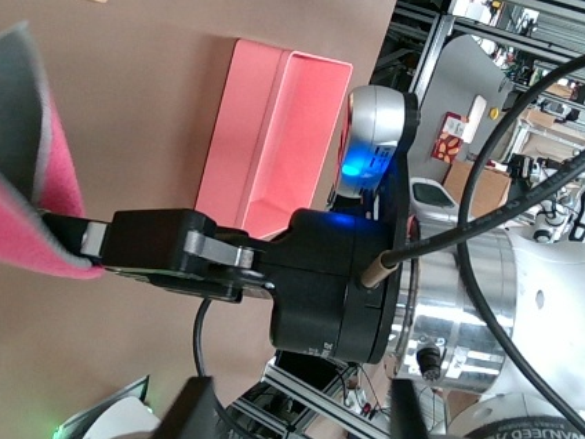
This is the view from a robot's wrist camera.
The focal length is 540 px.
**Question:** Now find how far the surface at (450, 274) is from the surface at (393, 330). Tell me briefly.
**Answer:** roughly 0.048 meters

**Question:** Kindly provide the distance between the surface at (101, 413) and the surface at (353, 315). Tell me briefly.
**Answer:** Somewhere around 0.732 meters.

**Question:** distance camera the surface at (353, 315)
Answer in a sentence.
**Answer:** The depth is 0.315 meters.

